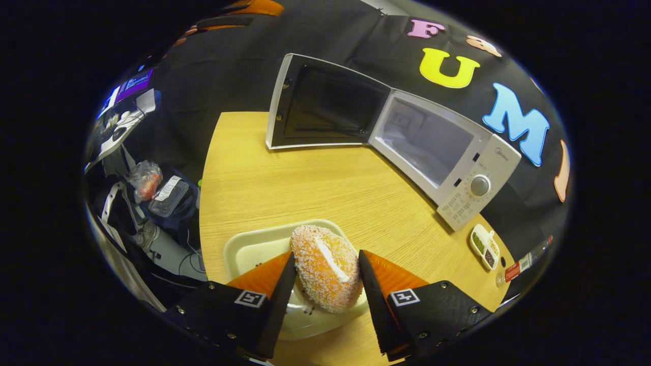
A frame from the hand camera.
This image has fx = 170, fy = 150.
deeper object, point (335,177) vs point (252,213):
point (335,177)
point (210,222) depth from viewpoint (cm):
17.7
point (263,139) range from camera (cm):
37.3
